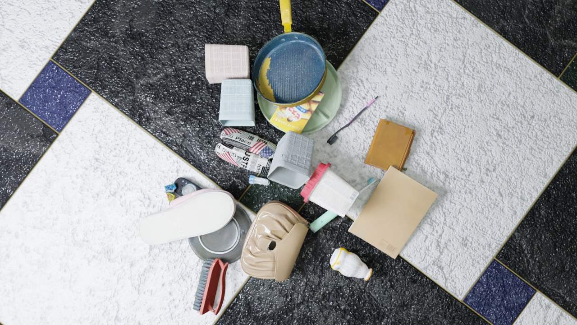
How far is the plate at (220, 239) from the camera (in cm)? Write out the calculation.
Edges: (197, 256), (250, 218)
True size parallel to the image plane ≈ 17.5 cm
Apparent size = √((250 - 197)² + (256 - 218)²) = 65 px
Focal length ≈ 410 px
Depth = focal length · true size / apparent size = 410 · 17.5 / 65 = 110.4 cm
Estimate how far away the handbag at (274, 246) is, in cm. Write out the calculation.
Edges: (286, 204), (256, 278)
True size parallel to the image plane ≈ 20.6 cm
Apparent size = √((286 - 256)² + (278 - 204)²) = 80 px
Depth = focal length · true size / apparent size = 410 · 20.6 / 80 = 105.6 cm
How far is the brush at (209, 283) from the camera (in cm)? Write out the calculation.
Edges: (218, 258), (205, 313)
True size parallel to the image plane ≈ 15.0 cm
Apparent size = √((218 - 205)² + (313 - 258)²) = 57 px
Depth = focal length · true size / apparent size = 410 · 15.0 / 57 = 107.9 cm
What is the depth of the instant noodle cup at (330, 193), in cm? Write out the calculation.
Edges: (309, 178), (352, 205)
True size parallel to the image plane ≈ 13.0 cm
Apparent size = √((352 - 309)² + (205 - 178)²) = 51 px
Depth = focal length · true size / apparent size = 410 · 13.0 / 51 = 104.5 cm
